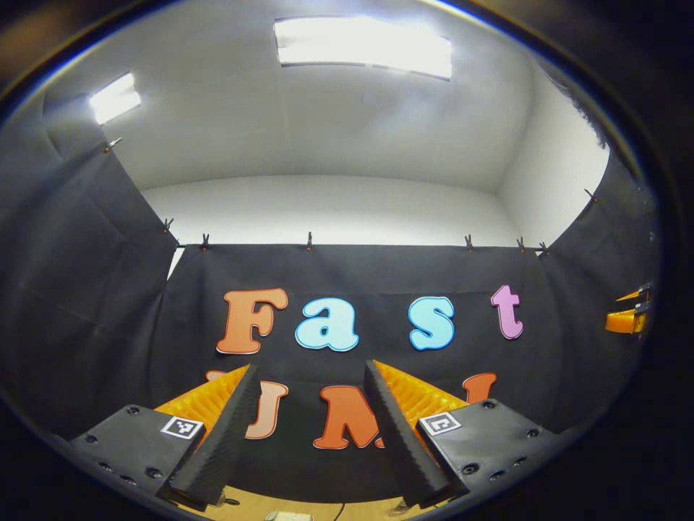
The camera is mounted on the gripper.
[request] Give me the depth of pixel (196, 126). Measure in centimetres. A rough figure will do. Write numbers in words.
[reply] one hundred seven centimetres
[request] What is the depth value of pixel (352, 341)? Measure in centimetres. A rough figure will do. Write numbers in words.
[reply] sixty-six centimetres
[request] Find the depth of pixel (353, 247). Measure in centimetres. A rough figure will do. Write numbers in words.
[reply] eighty-six centimetres
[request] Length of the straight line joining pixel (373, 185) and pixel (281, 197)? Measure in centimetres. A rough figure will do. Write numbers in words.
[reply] sixty-nine centimetres
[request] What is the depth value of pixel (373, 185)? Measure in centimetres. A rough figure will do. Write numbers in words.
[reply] one hundred sixty-two centimetres
